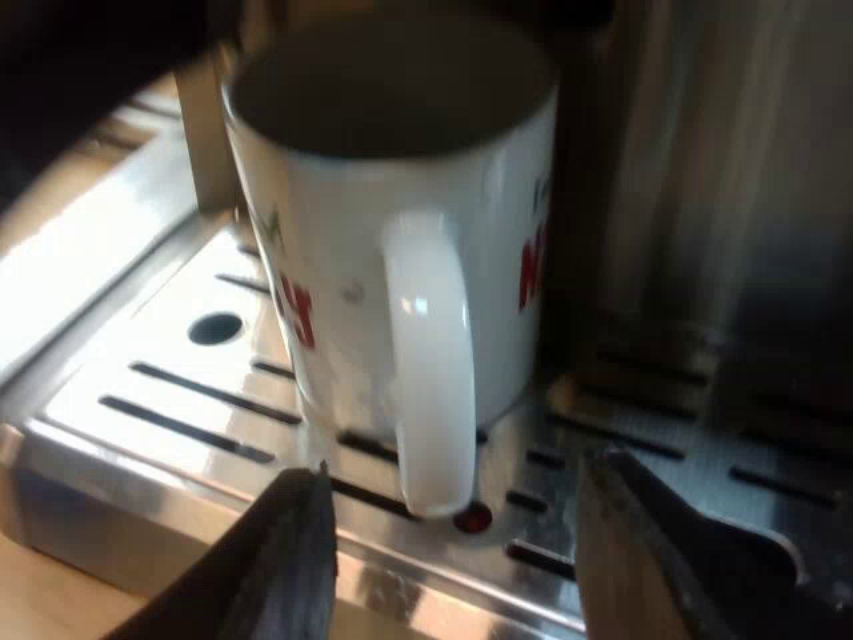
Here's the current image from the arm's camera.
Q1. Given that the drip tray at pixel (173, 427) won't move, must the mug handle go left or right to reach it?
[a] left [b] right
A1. a

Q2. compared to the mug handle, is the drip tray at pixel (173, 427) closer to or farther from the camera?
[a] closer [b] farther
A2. b

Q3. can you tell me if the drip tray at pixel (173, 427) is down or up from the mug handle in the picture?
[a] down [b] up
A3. a

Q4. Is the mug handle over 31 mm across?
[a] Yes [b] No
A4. b

